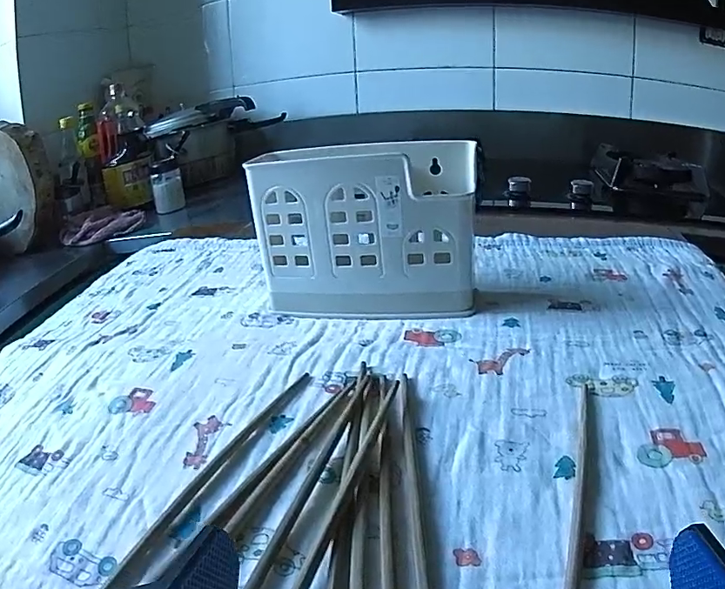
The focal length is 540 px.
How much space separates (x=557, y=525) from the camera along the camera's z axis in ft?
0.768

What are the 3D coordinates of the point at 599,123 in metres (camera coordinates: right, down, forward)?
(0.532, -0.419, 1.128)

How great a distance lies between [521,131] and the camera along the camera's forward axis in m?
1.183

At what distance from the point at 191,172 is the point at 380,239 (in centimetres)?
90.2

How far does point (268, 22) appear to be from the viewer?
123.4 cm

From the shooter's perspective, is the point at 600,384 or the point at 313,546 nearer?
the point at 313,546

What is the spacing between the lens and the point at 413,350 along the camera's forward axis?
1.324 ft

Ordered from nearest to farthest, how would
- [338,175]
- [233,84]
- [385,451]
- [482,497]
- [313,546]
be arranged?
[313,546] → [482,497] → [385,451] → [338,175] → [233,84]

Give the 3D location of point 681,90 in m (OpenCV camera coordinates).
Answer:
(0.727, -0.526, 1.057)

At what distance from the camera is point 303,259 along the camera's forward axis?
0.472 meters

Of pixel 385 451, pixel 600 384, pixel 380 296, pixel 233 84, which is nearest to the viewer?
pixel 385 451

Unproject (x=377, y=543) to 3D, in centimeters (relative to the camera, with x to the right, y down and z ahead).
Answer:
(0.5, 11.9, 23.9)

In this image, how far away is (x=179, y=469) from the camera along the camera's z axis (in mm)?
310

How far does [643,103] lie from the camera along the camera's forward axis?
1098mm

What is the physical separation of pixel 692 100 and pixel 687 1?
0.841ft

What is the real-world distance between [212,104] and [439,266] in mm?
943

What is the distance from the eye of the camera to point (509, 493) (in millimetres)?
258

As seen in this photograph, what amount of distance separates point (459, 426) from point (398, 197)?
19.4cm

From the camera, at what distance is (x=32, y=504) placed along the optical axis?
28.8 centimetres

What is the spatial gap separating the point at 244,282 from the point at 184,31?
1.056 meters

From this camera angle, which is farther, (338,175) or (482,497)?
(338,175)

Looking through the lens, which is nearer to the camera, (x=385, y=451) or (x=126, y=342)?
(x=385, y=451)

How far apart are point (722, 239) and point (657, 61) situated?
61.0cm
